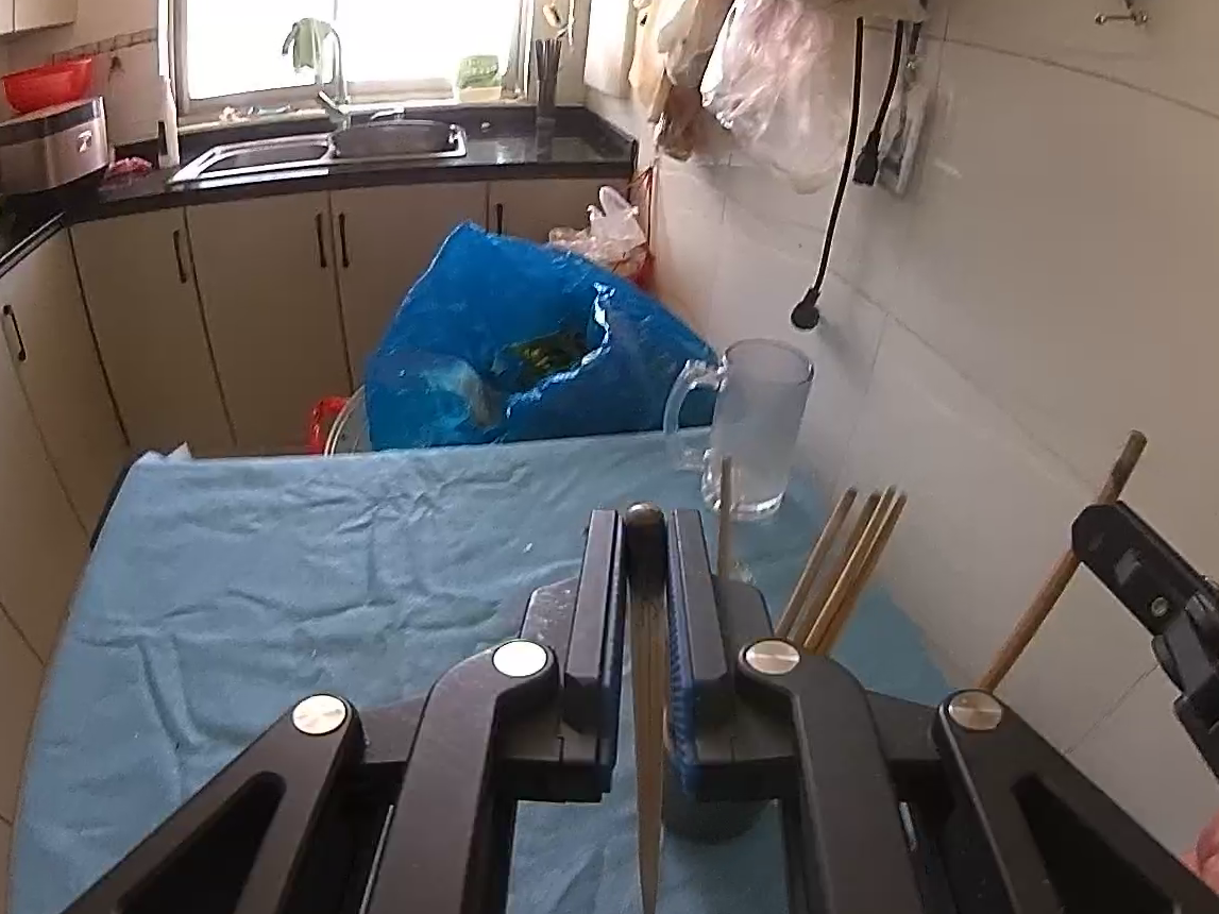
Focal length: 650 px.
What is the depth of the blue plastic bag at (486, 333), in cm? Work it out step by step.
Physical size: about 40.2 cm
Edge pixels: (379, 342), (677, 318)
Size in the image = sqrt((677 - 379)^2 + (342 - 318)^2) = 299 px
Depth = focal length * physical size / size in the image = 650 * 40.2 / 299 = 87.4 cm
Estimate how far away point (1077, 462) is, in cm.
44.2
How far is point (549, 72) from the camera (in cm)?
175.8
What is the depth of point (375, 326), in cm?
150.1
